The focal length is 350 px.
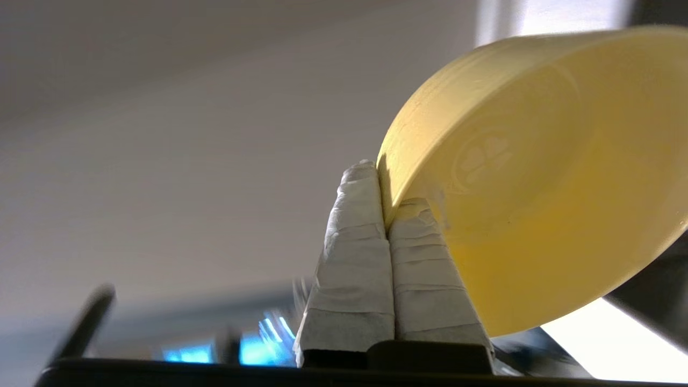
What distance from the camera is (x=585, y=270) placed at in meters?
0.180

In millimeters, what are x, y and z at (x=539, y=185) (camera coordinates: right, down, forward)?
(106, -5, 188)

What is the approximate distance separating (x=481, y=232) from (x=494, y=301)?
0.039 m

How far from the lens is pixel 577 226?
0.600 ft

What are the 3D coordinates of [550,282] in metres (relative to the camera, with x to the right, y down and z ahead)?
(0.111, 0.048, 0.186)

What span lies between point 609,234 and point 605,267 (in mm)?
17

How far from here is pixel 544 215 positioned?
0.628 ft

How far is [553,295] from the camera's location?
183mm

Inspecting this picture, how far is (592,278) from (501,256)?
0.044 m

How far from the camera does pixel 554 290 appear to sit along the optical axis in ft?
0.603

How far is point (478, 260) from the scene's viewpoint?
0.197 metres

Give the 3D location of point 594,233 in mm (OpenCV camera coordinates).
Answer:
(130, 20, 178)

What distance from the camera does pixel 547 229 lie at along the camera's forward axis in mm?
190

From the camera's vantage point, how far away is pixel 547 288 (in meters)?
0.185

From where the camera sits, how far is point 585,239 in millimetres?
181
